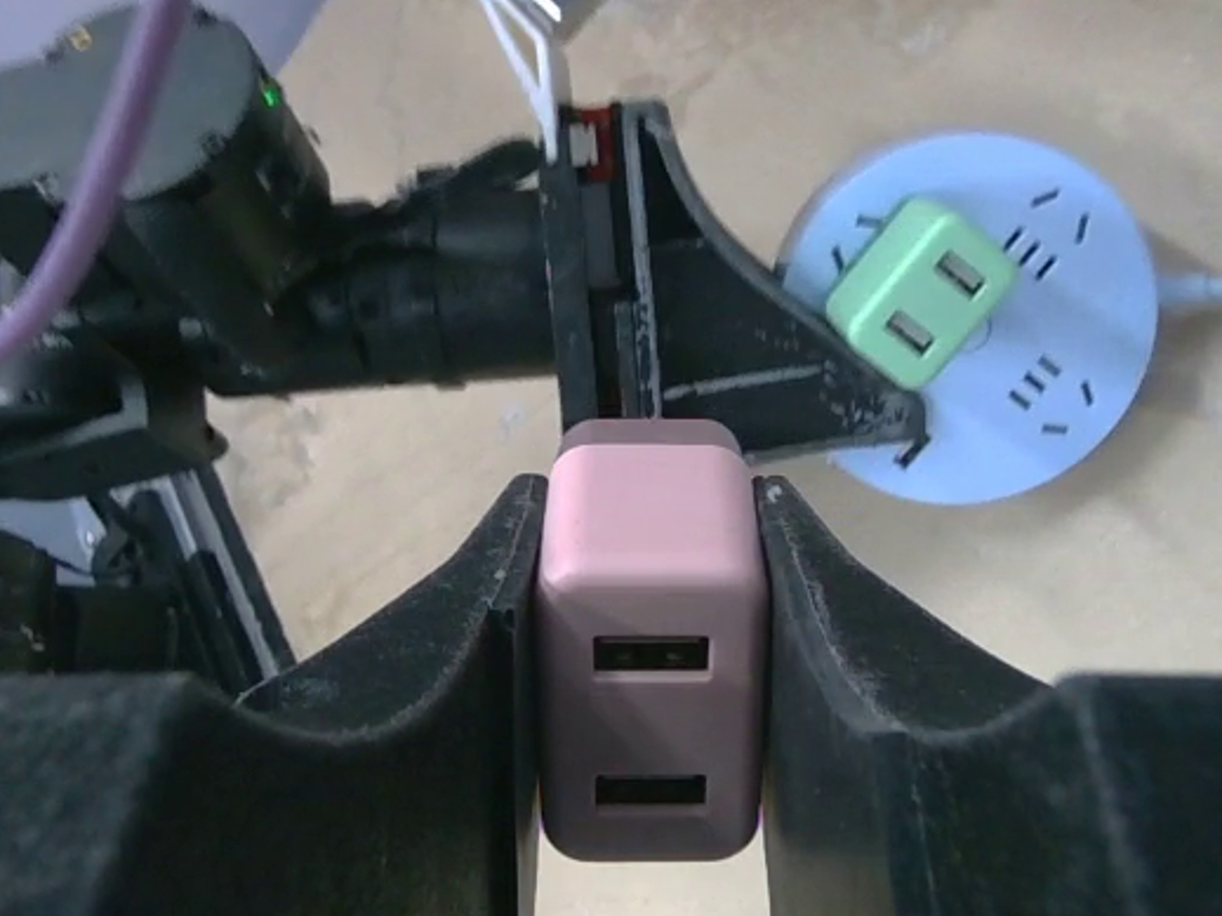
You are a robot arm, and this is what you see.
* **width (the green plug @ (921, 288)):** 4.0 cm.
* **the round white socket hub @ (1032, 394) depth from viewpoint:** 29.0 cm.
